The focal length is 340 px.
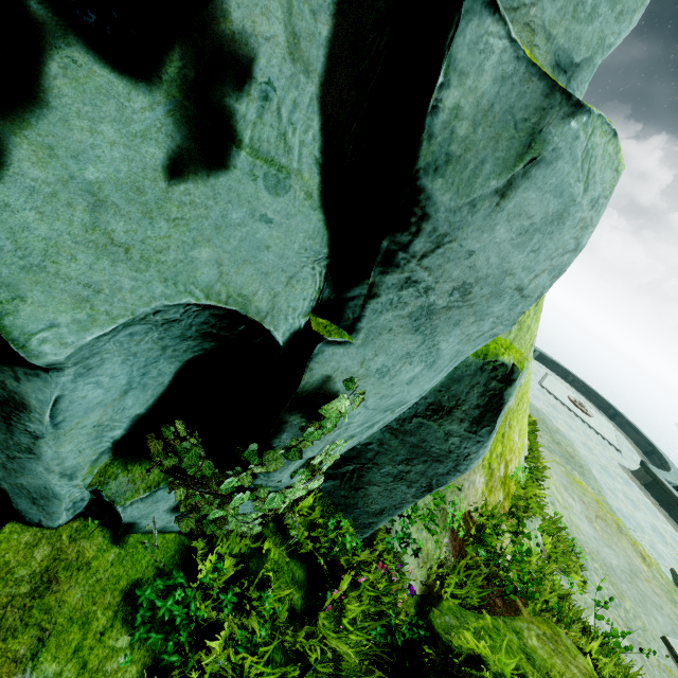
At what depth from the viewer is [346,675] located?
296 cm

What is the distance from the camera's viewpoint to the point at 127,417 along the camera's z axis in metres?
2.57

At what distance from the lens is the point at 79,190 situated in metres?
1.43

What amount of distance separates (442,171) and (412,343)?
1161 millimetres

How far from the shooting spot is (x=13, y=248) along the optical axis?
4.52 ft

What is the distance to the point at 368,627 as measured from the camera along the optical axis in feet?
10.7

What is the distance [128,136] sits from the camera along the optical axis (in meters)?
1.45

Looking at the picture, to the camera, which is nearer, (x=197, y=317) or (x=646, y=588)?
(x=197, y=317)

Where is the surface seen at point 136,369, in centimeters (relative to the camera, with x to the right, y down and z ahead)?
(-135, 20, 225)

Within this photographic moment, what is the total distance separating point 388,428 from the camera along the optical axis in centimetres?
362

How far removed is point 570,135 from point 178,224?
7.03ft

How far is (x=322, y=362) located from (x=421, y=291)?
795mm

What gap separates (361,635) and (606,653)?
4758 millimetres

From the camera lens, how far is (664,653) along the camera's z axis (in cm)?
713

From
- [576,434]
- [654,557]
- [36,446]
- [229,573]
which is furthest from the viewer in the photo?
[576,434]

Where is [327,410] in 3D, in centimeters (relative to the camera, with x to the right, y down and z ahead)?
(-8, 49, 234)

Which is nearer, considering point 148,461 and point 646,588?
point 148,461

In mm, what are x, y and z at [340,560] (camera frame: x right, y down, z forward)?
(17, 2392, 3654)

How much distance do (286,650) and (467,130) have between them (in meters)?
3.98

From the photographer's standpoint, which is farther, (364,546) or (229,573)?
(364,546)

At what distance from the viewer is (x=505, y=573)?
529 centimetres

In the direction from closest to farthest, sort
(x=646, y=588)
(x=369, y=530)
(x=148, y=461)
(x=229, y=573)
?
(x=148, y=461) < (x=229, y=573) < (x=369, y=530) < (x=646, y=588)

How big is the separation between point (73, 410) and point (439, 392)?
2.99m
